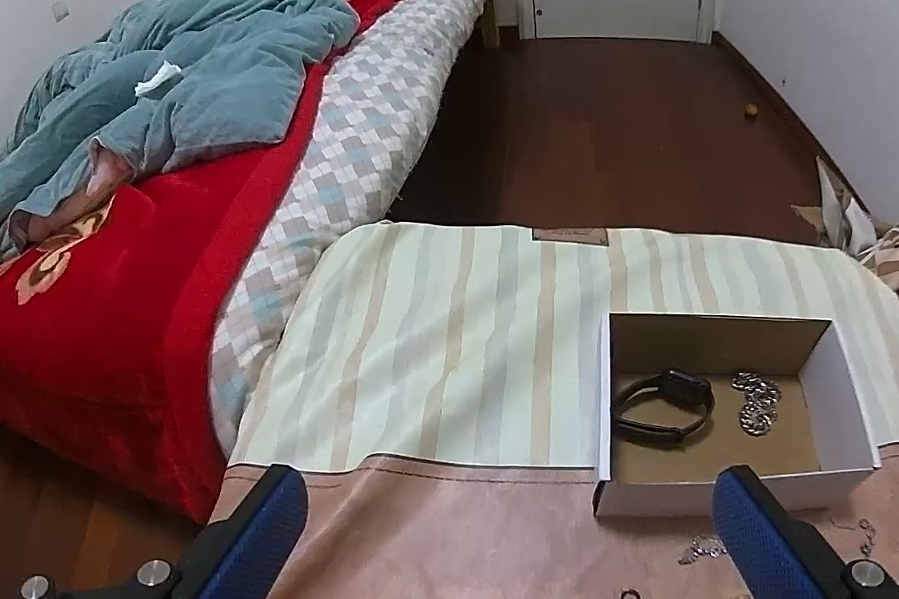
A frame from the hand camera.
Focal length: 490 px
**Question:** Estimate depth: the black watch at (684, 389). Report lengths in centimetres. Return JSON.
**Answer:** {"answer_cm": 33.8}

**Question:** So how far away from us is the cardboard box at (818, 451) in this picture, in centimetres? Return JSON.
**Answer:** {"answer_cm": 31.0}

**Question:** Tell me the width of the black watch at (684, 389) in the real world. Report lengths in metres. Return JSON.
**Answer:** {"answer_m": 0.055}

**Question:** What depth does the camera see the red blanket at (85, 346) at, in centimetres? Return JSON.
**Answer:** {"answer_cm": 37.7}

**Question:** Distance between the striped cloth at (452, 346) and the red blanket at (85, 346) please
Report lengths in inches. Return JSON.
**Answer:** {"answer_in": 15.7}

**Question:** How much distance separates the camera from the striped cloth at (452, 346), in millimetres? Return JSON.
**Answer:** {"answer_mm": 397}

